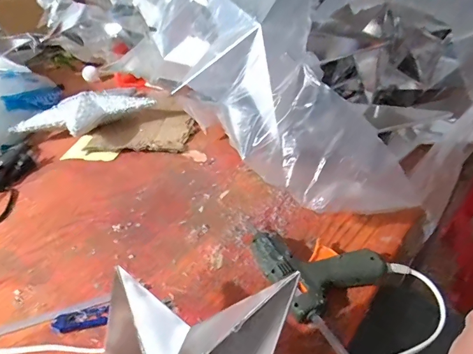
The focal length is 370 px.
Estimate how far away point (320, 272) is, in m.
0.391
